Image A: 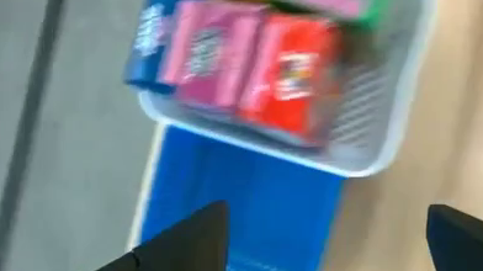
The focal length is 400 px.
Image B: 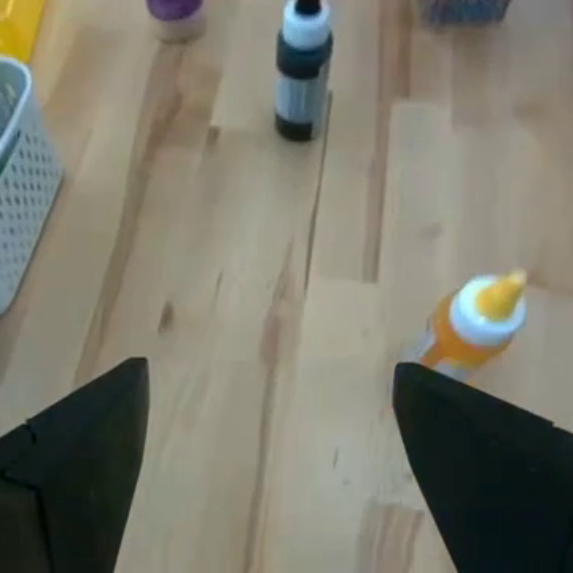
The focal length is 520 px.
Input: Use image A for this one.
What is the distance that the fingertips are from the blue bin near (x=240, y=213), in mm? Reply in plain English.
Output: About 270 millimeters from the blue bin near (x=240, y=213).
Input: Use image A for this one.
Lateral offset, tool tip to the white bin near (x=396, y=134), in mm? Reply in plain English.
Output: Estimate: 56 millimeters to the right.
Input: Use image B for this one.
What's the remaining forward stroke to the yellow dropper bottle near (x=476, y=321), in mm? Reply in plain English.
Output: The yellow dropper bottle near (x=476, y=321): 101 millimeters.
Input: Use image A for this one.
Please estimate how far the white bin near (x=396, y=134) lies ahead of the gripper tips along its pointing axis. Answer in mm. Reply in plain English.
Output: It's 151 millimeters.
